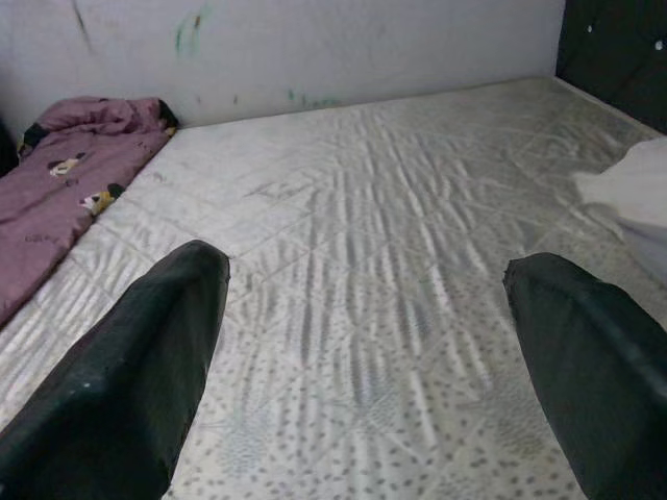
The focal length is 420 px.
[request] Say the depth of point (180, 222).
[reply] 92.0 cm
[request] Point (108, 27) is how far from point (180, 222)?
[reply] 79.0 cm
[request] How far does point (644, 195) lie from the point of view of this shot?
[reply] 61.7 cm
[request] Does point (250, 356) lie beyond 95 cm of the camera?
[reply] no
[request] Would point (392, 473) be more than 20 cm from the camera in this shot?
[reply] yes
